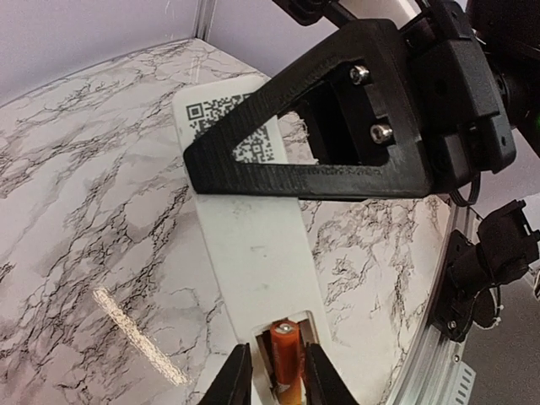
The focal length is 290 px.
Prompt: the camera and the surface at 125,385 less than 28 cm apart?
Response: yes

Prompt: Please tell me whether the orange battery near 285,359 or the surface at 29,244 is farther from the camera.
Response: surface at 29,244

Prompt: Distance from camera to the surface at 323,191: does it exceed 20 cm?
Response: no

